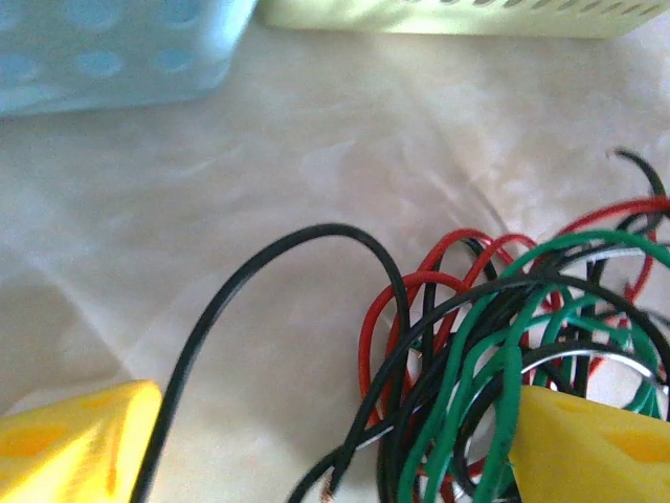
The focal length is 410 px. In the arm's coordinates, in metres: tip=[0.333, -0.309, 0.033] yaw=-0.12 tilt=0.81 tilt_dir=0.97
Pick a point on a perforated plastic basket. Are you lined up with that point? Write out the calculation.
Perforated plastic basket: at (73, 55)
Spot straight below the gripper: (300, 398)
Offset right in the picture ≈ -0.058 m
Offset up in the picture ≈ 0.065 m
Picture right, in the arm's axes = (cos(yaw), sin(yaw)) = (cos(-0.12), sin(-0.12)) = (0.993, -0.120)
Picture up, in the arm's axes = (-sin(yaw), cos(yaw)) = (0.120, 0.993)
Move = offset right × picture right + offset up × picture up = -0.058 × (0.993, -0.120) + 0.065 × (0.120, 0.993) = (-0.050, 0.072) m
Target = tip + move = (0.333, -0.309) + (-0.050, 0.072) = (0.283, -0.237) m
Distance to move = √((-0.050)² + 0.072²) = 0.088 m
Lined up (within 0.02 m)? 0.088 ≥ 0.02, so no
